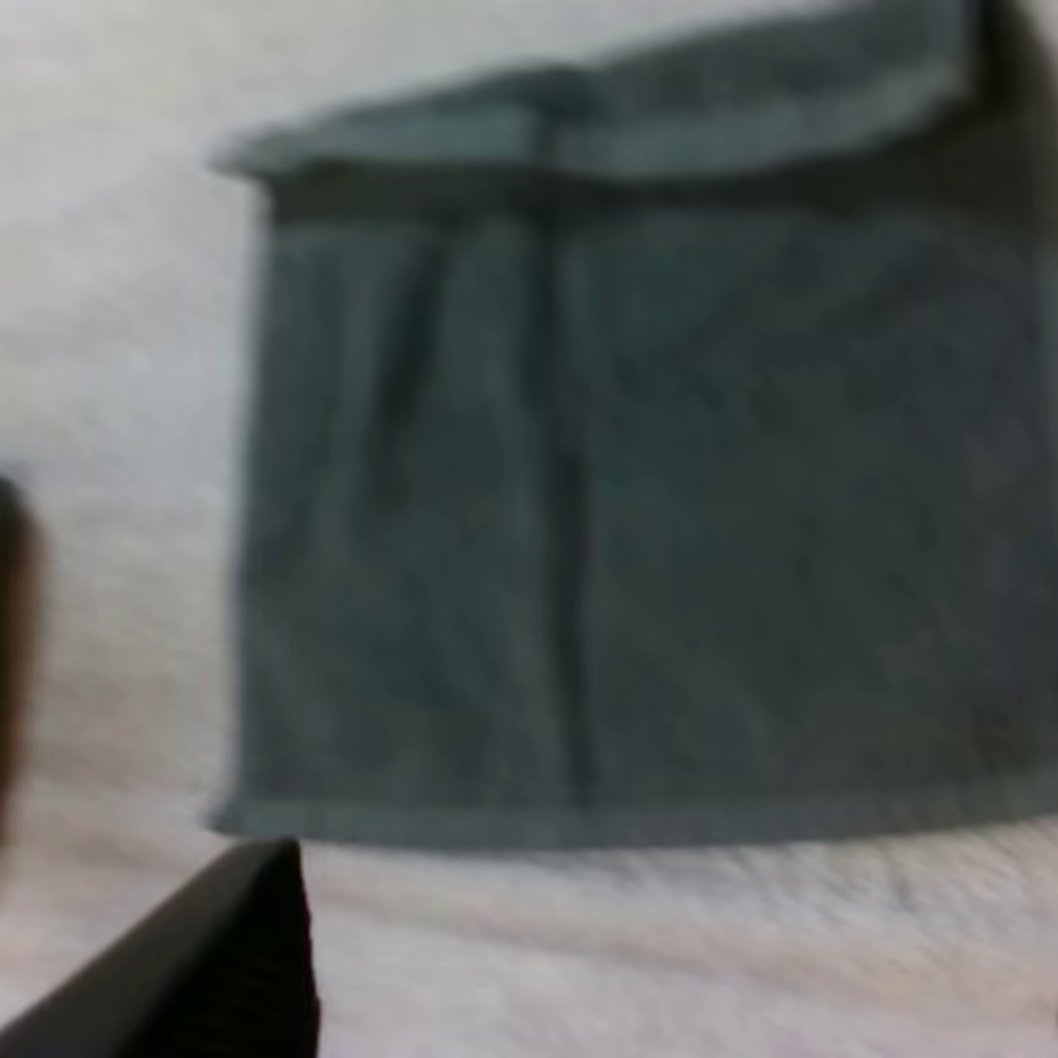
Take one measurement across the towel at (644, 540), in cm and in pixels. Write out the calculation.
Physical size: about 22.5 cm
Edges: (601, 60), (672, 844)
Apparent size = sqrt((672 - 601)^2 + (844 - 60)^2) = 787 px
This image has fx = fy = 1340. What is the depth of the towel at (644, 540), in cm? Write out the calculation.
Depth = focal length * physical size / apparent size = 1340 * 22.5 / 787 = 38.3 cm
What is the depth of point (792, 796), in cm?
34.9
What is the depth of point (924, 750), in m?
0.333
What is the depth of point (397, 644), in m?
0.417
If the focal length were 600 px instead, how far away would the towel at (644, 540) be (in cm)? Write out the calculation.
Depth = focal length * physical size / apparent size = 600 * 22.5 / 787 = 17.2 cm
